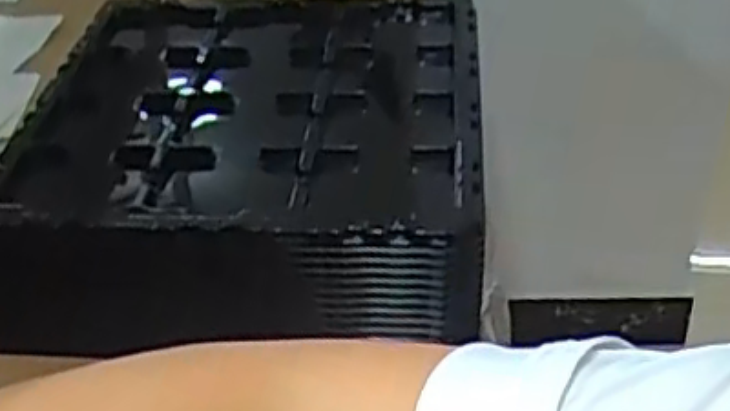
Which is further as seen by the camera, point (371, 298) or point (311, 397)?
point (371, 298)

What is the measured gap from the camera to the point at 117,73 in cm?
85.4

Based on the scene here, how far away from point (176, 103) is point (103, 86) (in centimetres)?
7.0

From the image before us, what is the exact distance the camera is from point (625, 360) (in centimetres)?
30.4

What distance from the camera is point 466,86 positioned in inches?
31.38

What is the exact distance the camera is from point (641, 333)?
177.2cm

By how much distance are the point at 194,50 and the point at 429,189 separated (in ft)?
0.88

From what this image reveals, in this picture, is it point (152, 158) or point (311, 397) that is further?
point (152, 158)

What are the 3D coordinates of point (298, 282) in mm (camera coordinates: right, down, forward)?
(-43, 49, 674)

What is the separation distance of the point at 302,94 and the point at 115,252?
0.21 m

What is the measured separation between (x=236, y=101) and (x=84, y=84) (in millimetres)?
120

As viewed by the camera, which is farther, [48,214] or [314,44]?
[314,44]

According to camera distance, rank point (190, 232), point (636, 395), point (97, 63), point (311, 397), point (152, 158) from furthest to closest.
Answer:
1. point (97, 63)
2. point (152, 158)
3. point (190, 232)
4. point (311, 397)
5. point (636, 395)

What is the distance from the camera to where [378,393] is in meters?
0.33

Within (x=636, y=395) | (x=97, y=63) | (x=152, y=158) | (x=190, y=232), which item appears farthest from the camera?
(x=97, y=63)

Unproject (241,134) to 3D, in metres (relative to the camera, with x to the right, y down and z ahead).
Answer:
(-0.091, -0.052, 0.773)

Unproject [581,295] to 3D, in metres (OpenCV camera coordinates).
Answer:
(0.348, 0.144, 1.717)

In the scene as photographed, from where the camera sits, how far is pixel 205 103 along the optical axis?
806 mm

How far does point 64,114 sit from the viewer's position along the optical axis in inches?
30.89

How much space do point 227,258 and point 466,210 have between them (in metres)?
0.15

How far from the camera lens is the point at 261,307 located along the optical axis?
0.69 meters

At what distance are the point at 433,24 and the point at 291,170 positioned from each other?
232 millimetres

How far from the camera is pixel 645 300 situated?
1.74 meters
